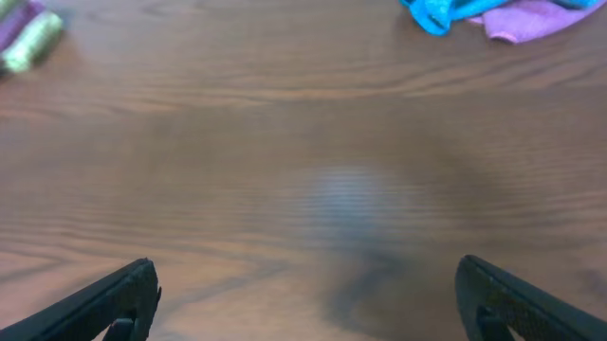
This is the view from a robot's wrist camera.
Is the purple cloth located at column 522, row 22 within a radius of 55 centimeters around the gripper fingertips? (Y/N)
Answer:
Y
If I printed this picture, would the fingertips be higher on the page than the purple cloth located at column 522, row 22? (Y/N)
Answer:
N
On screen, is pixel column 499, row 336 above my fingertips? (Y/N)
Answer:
N
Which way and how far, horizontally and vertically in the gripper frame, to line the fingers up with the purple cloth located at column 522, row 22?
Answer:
23.5 centimeters right; 7.9 centimeters up
